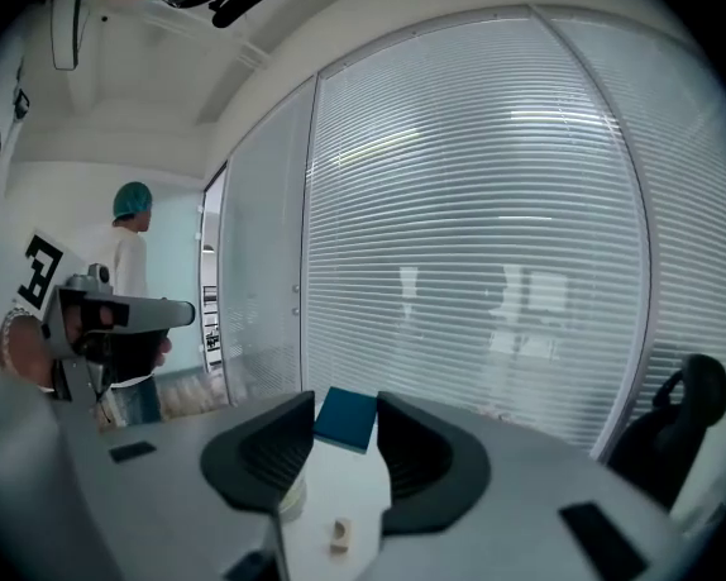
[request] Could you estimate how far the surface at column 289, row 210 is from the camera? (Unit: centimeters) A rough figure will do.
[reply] 80cm
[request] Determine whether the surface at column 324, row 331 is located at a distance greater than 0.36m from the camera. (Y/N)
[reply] Y
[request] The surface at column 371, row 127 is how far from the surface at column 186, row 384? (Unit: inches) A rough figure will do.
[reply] 107in
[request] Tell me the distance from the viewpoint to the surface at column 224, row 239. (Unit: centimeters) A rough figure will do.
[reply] 127cm
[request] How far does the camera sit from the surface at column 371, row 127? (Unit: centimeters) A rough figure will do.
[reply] 58cm
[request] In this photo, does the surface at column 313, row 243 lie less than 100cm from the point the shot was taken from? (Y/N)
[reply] Y
